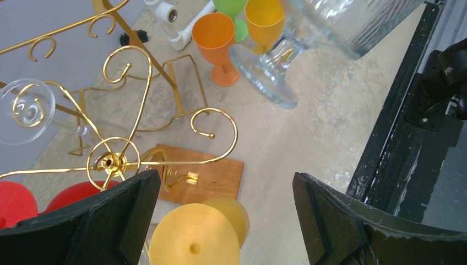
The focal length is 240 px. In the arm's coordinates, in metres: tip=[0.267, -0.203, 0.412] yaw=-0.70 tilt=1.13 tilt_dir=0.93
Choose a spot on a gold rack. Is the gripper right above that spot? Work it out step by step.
Gold rack: pixel (110, 162)
Spot straight below the gripper: (253, 196)
Gap right in the picture ≈ -0.127 m
Gap up in the picture ≈ 0.021 m
Picture right, in the arm's axes = (cos(yaw), sin(yaw)) = (cos(-0.70), sin(-0.70)) = (0.765, -0.644)
Picture up, in the arm's axes = (-sin(yaw), cos(yaw)) = (0.644, 0.765)
Move = gap right × picture right + gap up × picture up = -0.127 × (0.765, -0.644) + 0.021 × (0.644, 0.765) = (-0.084, 0.098) m
Target = tip + move = (0.267, -0.203) + (-0.084, 0.098) = (0.183, -0.105) m
Distance to move = √((-0.084)² + 0.098²) = 0.129 m
Lined up (within 0.02 m)? 0.129 ≥ 0.02, so no
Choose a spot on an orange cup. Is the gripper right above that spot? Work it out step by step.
Orange cup: pixel (213, 33)
Spot straight below the gripper: (253, 196)
Gap right in the picture ≈ -0.072 m
Gap up in the picture ≈ 0.323 m
Picture right, in the arm's axes = (cos(yaw), sin(yaw)) = (cos(-0.70), sin(-0.70)) = (0.765, -0.644)
Picture up, in the arm's axes = (-sin(yaw), cos(yaw)) = (0.644, 0.765)
Move = gap right × picture right + gap up × picture up = -0.072 × (0.765, -0.644) + 0.323 × (0.644, 0.765) = (0.153, 0.293) m
Target = tip + move = (0.267, -0.203) + (0.153, 0.293) = (0.420, 0.090) m
Distance to move = √(0.153² + 0.293²) = 0.331 m
Lined up (within 0.02 m)? 0.331 ≥ 0.02, so no
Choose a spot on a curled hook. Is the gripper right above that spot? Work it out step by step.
Curled hook: pixel (43, 38)
Spot straight below the gripper: (253, 196)
Gap right in the picture ≈ -0.232 m
Gap up in the picture ≈ 0.170 m
Picture right, in the arm's axes = (cos(yaw), sin(yaw)) = (cos(-0.70), sin(-0.70)) = (0.765, -0.644)
Picture up, in the arm's axes = (-sin(yaw), cos(yaw)) = (0.644, 0.765)
Move = gap right × picture right + gap up × picture up = -0.232 × (0.765, -0.644) + 0.170 × (0.644, 0.765) = (-0.068, 0.279) m
Target = tip + move = (0.267, -0.203) + (-0.068, 0.279) = (0.199, 0.076) m
Distance to move = √((-0.068)² + 0.279²) = 0.287 m
Lined up (within 0.02 m)? 0.287 ≥ 0.02, so no
